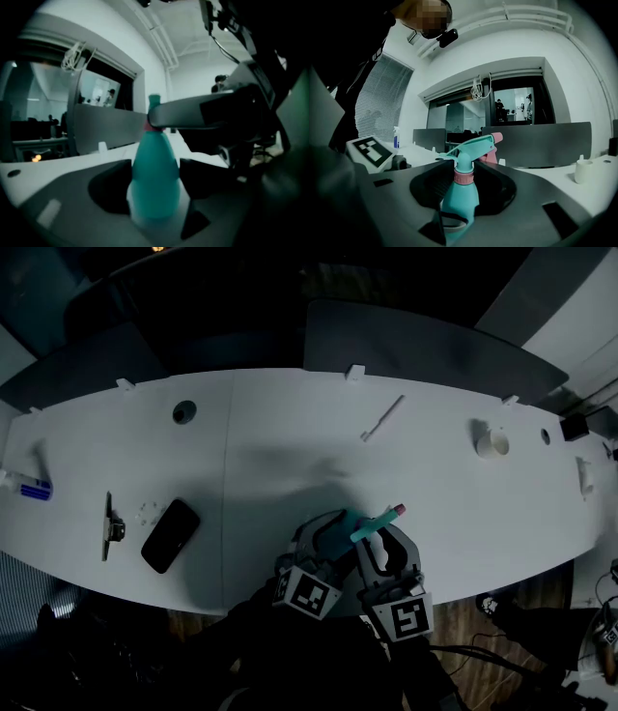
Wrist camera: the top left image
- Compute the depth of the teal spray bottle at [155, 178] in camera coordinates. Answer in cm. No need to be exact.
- Approx. 7 centimetres
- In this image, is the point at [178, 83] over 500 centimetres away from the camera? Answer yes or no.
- No
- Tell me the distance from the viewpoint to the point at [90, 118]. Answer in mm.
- Approx. 295 millimetres
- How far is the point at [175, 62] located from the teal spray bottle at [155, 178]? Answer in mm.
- Approx. 2816 millimetres
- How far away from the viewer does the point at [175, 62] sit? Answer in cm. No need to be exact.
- Approx. 190 centimetres
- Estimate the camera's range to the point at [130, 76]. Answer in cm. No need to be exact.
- Approx. 101 centimetres
